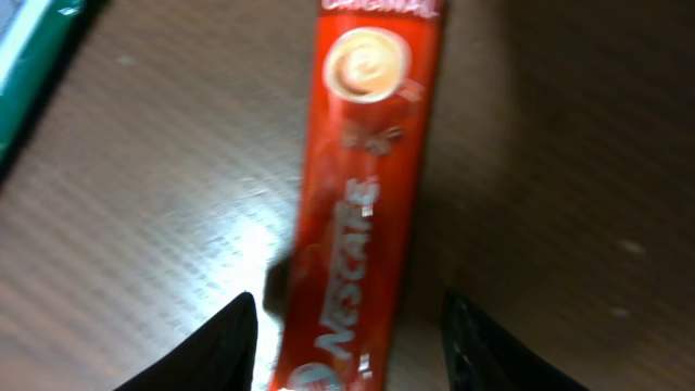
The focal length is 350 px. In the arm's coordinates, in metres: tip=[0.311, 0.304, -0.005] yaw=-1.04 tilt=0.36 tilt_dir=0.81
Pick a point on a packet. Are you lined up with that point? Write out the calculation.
Packet: at (377, 34)
Going straight down, the gripper lands at: (343, 323)
Offset right in the image ≈ 0.008 m
Offset up in the image ≈ 0.072 m
Image right, in the arm's axes = (cos(yaw), sin(yaw)) = (cos(-1.04), sin(-1.04)) = (0.506, -0.862)
Image up, in the arm's axes = (-sin(yaw), cos(yaw)) = (0.862, 0.506)
Move = offset right · image right + offset up · image up = 0.008 · (0.506, -0.862) + 0.072 · (0.862, 0.506) = (0.066, 0.030) m
Target = tip + move = (0.311, 0.304) + (0.066, 0.030) = (0.377, 0.334) m
Distance to move = √(0.066² + 0.030²) = 0.072 m
Lined up (within 0.02 m)? 0.072 ≥ 0.02, so no
